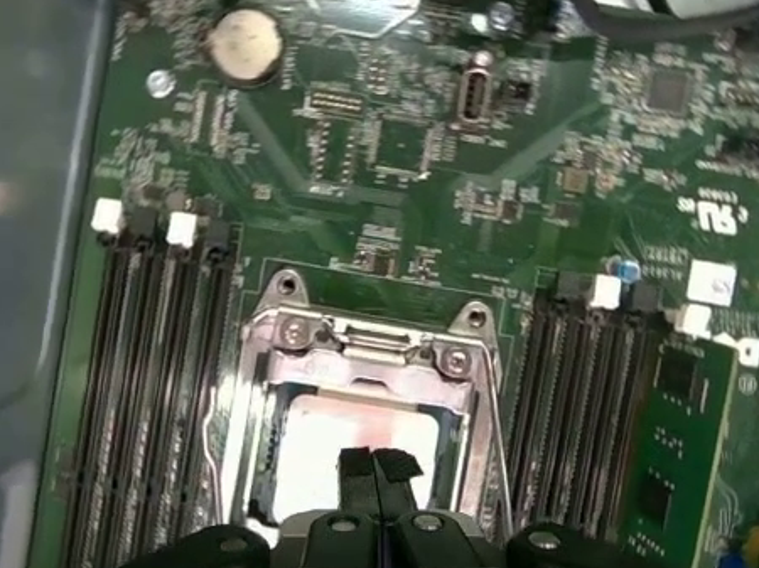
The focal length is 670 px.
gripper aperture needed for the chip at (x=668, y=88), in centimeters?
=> 1.2 cm
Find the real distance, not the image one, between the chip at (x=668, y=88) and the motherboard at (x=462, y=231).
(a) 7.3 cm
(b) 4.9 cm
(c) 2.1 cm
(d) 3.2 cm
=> (a)
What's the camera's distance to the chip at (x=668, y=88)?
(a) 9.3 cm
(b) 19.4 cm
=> (b)
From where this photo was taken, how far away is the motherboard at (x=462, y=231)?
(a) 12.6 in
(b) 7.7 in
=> (b)
